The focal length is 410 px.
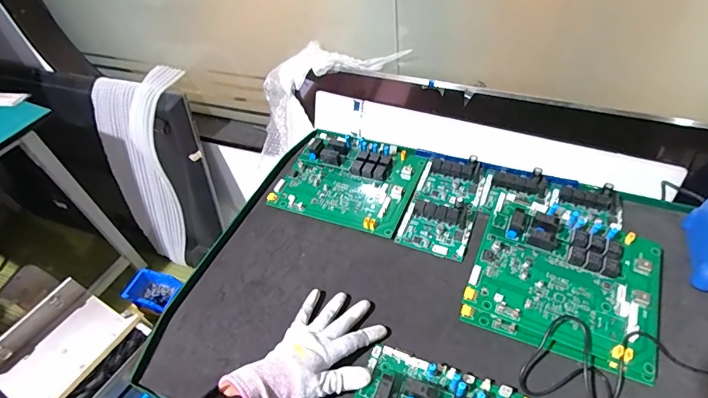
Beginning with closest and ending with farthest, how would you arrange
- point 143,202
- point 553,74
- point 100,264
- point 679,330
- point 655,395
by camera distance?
point 655,395 < point 679,330 < point 553,74 < point 143,202 < point 100,264

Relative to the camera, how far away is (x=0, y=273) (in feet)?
6.07

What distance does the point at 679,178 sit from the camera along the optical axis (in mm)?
780

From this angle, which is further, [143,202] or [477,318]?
[143,202]

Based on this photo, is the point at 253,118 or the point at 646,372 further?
the point at 253,118

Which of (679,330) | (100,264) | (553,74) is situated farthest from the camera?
(100,264)

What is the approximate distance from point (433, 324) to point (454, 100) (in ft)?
1.98

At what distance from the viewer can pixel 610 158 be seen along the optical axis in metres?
0.85

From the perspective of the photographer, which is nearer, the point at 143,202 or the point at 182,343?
the point at 182,343

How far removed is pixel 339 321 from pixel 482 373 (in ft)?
0.55

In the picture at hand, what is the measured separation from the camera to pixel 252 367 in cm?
39.6

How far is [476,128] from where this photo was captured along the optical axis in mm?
944

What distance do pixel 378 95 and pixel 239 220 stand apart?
21.92 inches

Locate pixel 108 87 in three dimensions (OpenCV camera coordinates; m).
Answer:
(-0.741, -0.336, 1.281)

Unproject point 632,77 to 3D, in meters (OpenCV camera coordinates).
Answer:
(0.669, -0.290, 0.971)

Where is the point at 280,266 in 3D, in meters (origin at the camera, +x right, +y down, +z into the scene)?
(-0.098, 0.091, 0.553)

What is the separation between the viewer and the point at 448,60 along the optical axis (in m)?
0.94

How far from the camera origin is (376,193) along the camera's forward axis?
617 millimetres

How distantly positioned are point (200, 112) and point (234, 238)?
37.61 inches

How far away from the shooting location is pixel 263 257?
563mm

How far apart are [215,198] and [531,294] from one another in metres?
1.23

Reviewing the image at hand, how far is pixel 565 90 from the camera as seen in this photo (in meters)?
0.99
